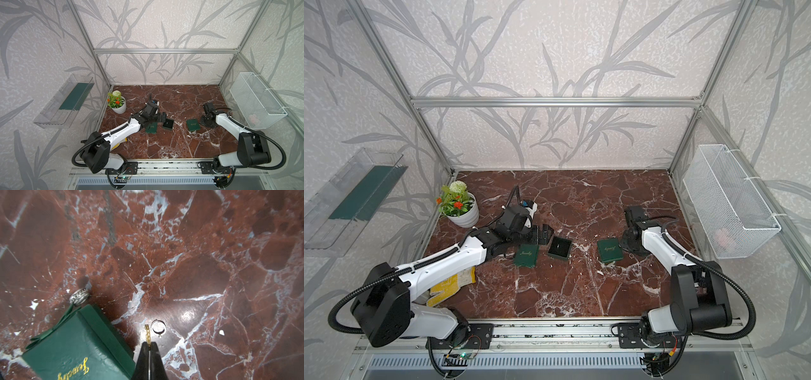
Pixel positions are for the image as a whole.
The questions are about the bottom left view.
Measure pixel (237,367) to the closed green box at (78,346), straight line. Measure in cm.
19.6 cm
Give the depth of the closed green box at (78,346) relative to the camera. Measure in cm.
10.2 cm
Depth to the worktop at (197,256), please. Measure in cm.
12.2 cm
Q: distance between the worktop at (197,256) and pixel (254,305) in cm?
9.0 cm
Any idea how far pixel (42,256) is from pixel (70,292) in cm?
5.1 cm
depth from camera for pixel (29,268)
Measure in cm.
13.2 cm
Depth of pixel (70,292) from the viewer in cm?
13.5 cm
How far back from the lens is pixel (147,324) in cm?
13.8 cm
